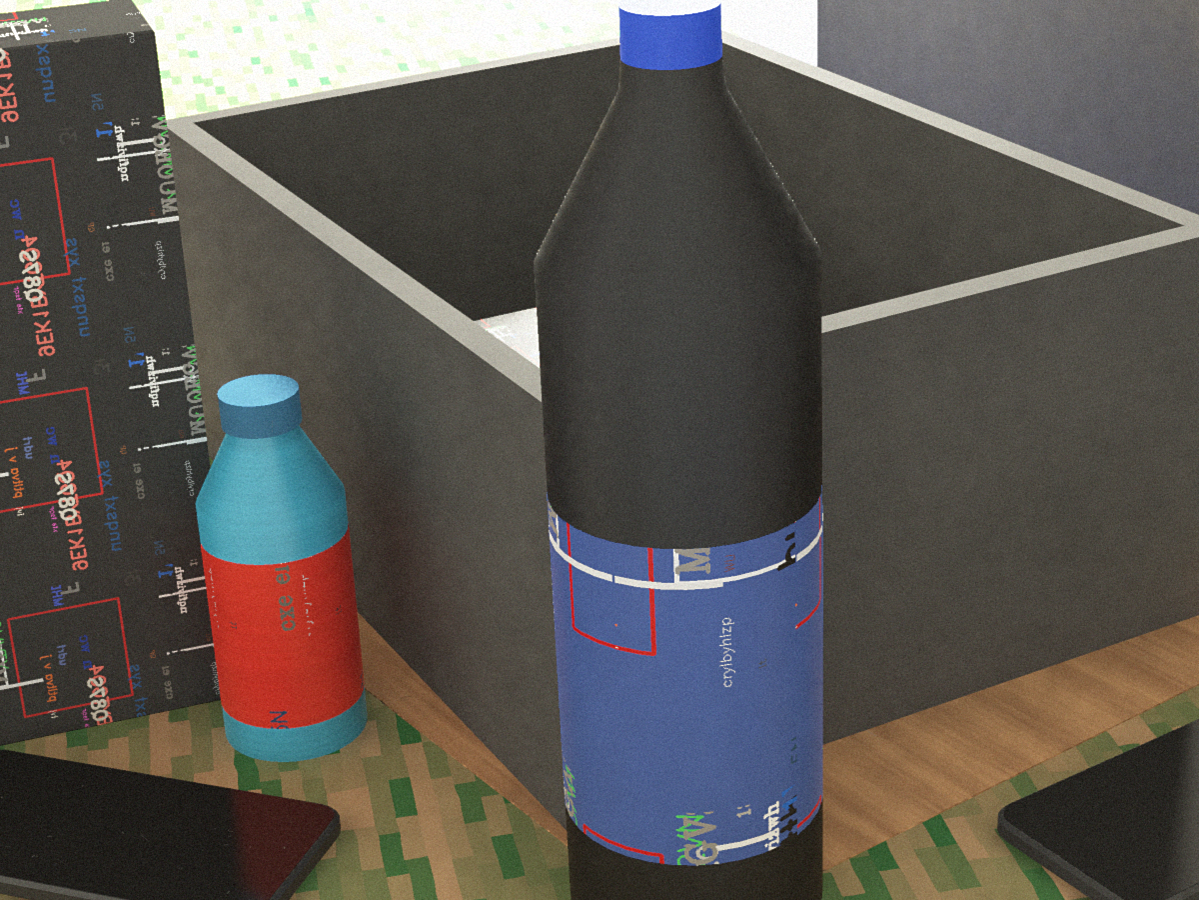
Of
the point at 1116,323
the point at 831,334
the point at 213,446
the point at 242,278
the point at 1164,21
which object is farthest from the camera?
the point at 1164,21

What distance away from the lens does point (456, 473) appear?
0.84m

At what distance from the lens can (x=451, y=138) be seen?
113.8cm

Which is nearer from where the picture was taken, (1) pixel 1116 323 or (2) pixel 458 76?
(1) pixel 1116 323

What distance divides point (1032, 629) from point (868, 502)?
11.1 cm

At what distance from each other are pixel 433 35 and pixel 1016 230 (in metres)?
0.99

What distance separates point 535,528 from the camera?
0.78 metres

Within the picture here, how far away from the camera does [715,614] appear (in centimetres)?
69.6

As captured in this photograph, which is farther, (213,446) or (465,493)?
(213,446)

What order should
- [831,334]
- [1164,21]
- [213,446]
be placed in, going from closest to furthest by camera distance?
1. [831,334]
2. [213,446]
3. [1164,21]

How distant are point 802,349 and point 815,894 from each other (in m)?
0.20

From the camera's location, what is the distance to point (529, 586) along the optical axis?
0.80 meters

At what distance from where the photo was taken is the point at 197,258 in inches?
42.15

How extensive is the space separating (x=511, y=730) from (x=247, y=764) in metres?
0.11

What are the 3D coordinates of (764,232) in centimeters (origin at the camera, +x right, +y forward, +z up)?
(4.8, 66.3, 6.4)

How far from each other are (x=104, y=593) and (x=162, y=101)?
7.74 inches

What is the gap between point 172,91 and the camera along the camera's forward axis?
1756 millimetres

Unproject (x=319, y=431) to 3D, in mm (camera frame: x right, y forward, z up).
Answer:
(-120, 969, 8)

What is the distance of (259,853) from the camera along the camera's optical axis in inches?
31.77

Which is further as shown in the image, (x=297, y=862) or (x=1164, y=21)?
(x=1164, y=21)

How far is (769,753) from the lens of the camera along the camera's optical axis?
72.4cm

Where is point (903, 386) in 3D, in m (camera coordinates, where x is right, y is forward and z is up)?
(0.111, 0.825, 0.023)

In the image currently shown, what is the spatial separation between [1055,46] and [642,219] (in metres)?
1.25
